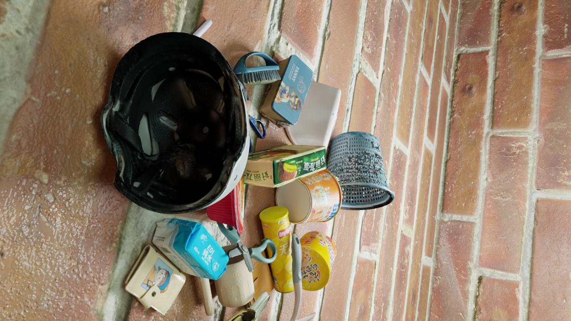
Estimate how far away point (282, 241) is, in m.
0.989
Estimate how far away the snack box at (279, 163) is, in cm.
97.6
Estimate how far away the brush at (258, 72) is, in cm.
92.2
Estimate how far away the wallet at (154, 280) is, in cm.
73.0
